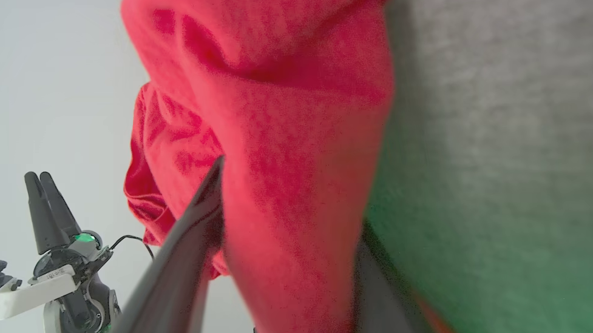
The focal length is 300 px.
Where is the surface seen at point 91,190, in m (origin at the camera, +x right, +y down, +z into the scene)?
(-0.524, 0.064, 0.718)

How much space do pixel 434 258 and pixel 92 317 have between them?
0.339m

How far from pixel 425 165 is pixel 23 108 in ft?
3.012

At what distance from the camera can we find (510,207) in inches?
2.50

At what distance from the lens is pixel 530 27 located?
50mm

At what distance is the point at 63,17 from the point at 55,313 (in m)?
0.805

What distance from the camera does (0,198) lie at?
25.44 inches

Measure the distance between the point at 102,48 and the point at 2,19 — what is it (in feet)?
0.790

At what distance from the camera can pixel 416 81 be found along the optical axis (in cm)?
6.9

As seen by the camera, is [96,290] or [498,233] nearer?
[498,233]

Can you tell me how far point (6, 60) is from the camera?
0.624m

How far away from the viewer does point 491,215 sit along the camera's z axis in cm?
6.7

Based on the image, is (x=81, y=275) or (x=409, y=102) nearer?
(x=409, y=102)

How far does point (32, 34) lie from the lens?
0.686m

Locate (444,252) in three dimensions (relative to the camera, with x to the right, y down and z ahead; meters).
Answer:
(0.037, 0.022, 0.080)

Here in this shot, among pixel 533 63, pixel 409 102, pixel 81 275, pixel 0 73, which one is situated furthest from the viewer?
pixel 0 73

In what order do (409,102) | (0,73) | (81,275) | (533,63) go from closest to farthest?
(533,63) < (409,102) < (81,275) < (0,73)

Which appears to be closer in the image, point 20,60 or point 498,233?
point 498,233

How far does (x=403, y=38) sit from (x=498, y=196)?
0.129 ft

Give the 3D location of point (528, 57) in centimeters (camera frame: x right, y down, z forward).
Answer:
(3.9, -1.8, 5.2)

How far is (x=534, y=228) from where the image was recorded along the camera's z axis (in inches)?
2.41

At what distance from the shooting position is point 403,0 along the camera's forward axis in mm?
65

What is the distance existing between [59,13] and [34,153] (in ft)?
1.269
